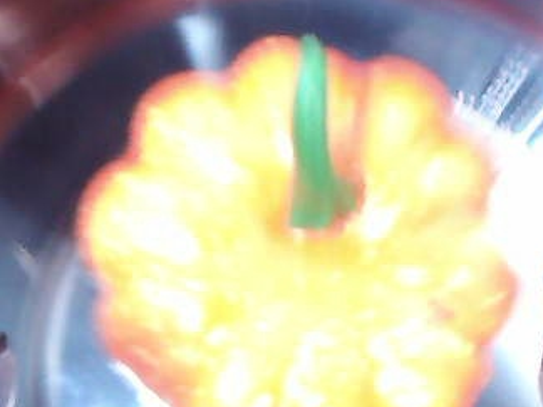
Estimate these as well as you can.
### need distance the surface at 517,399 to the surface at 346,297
88 mm

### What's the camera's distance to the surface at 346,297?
123 mm

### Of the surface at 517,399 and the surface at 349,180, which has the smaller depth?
The surface at 349,180

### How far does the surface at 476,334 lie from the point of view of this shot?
120 mm

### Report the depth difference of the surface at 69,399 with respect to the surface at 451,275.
67 mm

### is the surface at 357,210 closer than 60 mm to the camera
No

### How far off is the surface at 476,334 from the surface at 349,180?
32 mm

